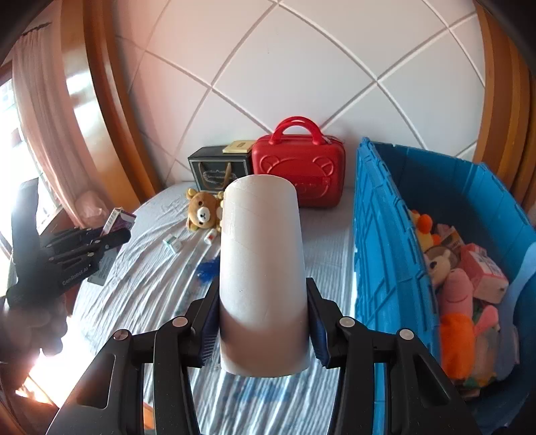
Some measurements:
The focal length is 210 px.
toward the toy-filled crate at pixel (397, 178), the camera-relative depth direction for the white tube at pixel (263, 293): farther
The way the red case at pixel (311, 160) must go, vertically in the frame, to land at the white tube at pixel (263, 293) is down.
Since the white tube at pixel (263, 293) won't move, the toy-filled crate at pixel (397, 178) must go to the left in the image to meet it.
